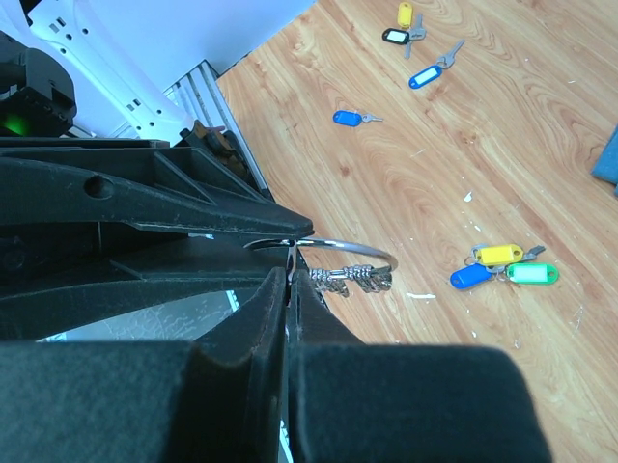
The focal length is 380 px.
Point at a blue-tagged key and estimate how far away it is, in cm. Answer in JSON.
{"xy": [464, 279], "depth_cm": 43.1}
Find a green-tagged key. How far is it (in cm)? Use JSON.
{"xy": [526, 274], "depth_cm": 41.0}
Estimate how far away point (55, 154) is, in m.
0.135
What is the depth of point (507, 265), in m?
0.424
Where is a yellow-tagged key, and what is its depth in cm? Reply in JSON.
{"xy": [505, 255], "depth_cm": 42.5}
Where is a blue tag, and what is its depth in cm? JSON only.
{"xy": [346, 118], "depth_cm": 57.9}
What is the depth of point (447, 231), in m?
0.468
